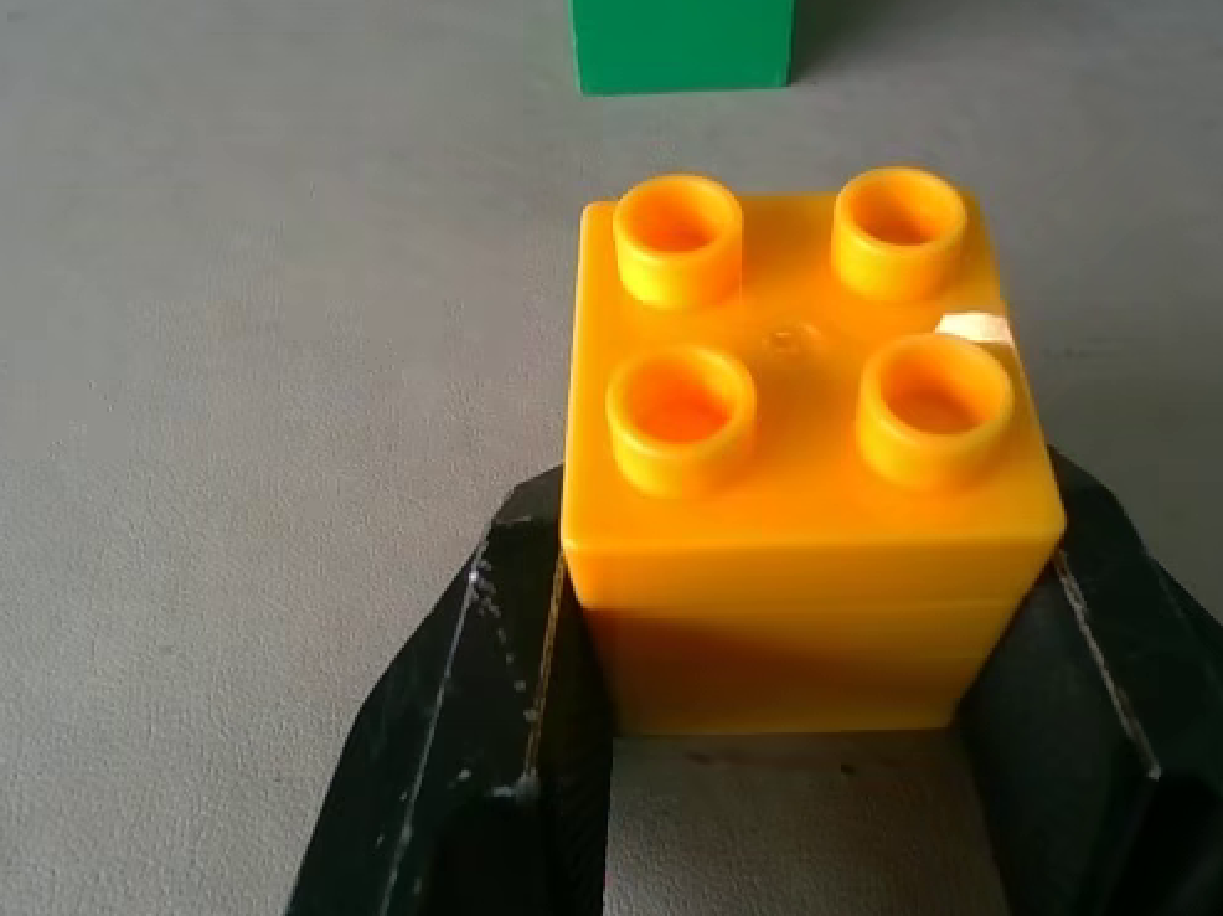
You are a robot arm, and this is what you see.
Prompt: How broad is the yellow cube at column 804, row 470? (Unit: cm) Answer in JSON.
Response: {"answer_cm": 3.4}

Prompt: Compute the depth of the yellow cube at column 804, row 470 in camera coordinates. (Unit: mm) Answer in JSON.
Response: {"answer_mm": 68}

